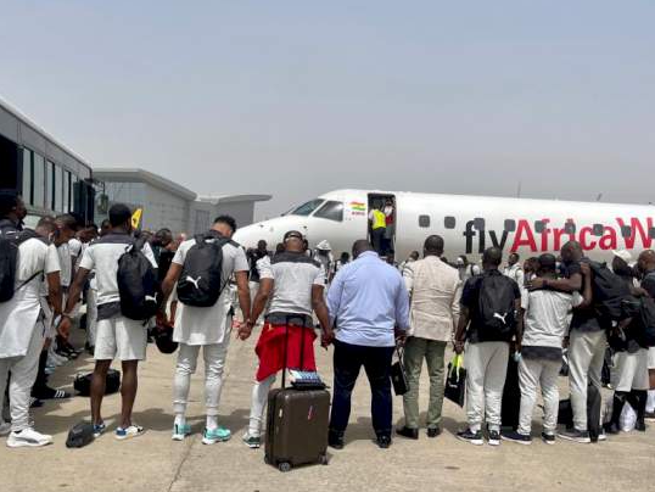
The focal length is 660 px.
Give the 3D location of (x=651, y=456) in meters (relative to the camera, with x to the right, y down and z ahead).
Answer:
(2.92, 1.89, 5.74)

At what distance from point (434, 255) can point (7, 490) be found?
398 centimetres

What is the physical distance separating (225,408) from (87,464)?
2178 millimetres

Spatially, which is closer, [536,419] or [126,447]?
[126,447]

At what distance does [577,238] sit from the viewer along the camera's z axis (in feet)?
58.4

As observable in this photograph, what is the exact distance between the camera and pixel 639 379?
6.58 m

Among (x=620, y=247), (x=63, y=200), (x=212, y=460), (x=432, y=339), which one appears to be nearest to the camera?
(x=212, y=460)

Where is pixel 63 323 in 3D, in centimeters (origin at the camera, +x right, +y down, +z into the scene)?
(-221, 65, 561)

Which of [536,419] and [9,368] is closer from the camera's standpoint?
[9,368]

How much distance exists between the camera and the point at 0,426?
5575 millimetres

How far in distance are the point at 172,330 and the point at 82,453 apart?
1.23 metres

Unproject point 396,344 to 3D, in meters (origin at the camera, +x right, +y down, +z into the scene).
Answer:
(0.63, 0.90, 5.94)

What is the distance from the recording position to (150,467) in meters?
4.89

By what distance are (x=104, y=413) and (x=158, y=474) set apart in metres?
1.99

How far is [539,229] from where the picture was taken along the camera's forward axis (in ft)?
58.0

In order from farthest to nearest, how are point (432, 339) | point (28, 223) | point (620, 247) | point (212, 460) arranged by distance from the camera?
point (620, 247) → point (28, 223) → point (432, 339) → point (212, 460)

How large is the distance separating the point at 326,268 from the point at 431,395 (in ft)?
25.3

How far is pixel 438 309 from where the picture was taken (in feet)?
20.0

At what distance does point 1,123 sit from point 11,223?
308cm

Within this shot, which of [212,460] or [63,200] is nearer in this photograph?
[212,460]

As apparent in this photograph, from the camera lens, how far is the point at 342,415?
18.4 feet

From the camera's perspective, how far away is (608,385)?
347 inches

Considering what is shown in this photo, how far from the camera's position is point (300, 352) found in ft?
17.9
